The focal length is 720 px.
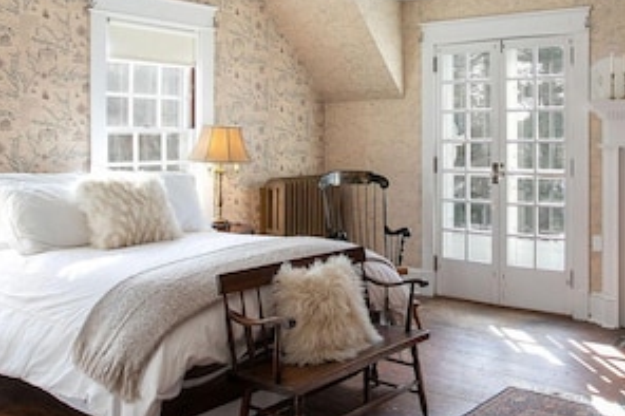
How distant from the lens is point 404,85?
6.05m

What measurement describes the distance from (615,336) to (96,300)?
3.34 meters

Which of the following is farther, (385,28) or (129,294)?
(385,28)

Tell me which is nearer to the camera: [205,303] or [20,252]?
[205,303]

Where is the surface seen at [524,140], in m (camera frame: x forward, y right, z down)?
(5.39, 1.64, -0.52)

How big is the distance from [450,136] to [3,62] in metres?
3.27

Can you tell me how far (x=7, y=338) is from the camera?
135 inches

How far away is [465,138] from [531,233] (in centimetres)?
94

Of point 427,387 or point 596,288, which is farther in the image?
point 596,288

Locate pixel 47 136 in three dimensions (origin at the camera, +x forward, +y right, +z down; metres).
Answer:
(4.64, -1.60, -0.45)

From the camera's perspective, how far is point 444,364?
13.6 ft

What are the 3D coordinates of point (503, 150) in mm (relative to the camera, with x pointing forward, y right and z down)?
(5520, 1508, -450)

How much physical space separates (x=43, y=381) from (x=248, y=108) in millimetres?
3091

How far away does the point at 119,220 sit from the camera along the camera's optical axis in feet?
12.9

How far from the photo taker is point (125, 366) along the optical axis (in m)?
2.80

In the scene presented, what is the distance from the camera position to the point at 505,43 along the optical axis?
5414mm

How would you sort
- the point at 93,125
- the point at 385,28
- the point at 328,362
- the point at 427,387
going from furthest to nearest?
the point at 385,28
the point at 93,125
the point at 427,387
the point at 328,362

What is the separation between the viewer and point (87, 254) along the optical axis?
368 centimetres

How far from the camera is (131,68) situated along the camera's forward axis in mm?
5154

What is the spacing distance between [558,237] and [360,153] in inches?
76.8

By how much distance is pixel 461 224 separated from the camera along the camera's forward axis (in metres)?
5.86

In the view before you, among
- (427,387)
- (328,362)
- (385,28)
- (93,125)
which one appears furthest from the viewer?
(385,28)

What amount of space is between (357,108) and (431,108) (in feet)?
2.54
